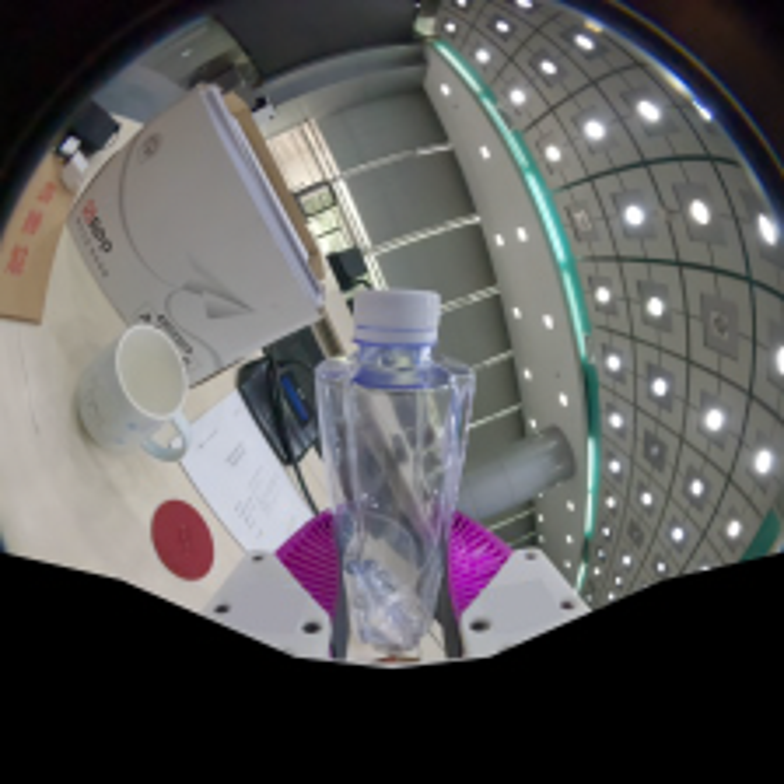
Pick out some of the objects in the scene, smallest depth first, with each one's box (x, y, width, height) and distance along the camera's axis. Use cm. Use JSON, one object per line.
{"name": "red round coaster", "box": [150, 500, 64, 81], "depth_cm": 23.2}
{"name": "white paper sheet", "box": [182, 392, 130, 161], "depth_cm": 38.1}
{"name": "black electronic device", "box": [238, 357, 80, 109], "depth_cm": 52.9}
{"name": "black electronic device", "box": [326, 248, 42, 42], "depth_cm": 417.5}

